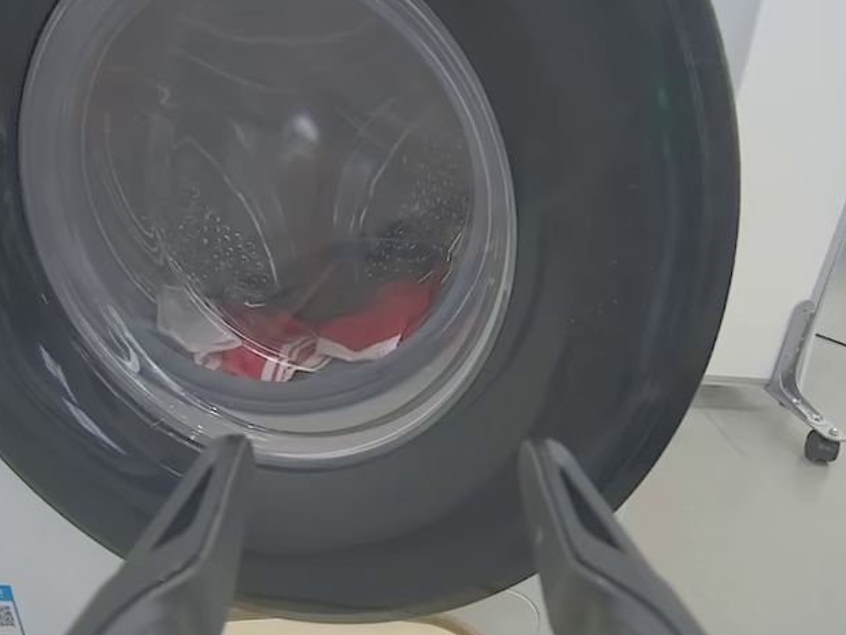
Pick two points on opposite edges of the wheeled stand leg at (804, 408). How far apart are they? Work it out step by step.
Real size: about 24.4 cm
Opposite edges: (787, 330), (817, 463)
Size in pixels = sqrt((817 - 787)^2 + (463 - 330)^2) = 136 px
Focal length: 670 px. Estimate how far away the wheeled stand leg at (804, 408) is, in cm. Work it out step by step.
Distance from the camera = focal length * real size / size in pixels = 670 * 24.4 / 136 = 120.2 cm
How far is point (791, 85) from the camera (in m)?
0.979
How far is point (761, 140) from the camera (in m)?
1.019
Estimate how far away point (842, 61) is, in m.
0.961
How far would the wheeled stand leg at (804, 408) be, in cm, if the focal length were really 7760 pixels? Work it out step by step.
Distance from the camera = focal length * real size / size in pixels = 7760 * 24.4 / 136 = 1392.2 cm
